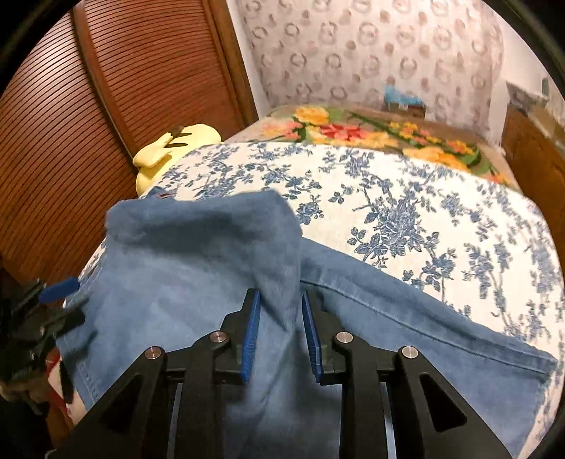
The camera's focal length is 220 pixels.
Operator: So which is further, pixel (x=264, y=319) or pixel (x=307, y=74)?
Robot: Pixel (x=307, y=74).
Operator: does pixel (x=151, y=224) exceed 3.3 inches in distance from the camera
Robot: Yes.
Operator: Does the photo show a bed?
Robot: Yes.
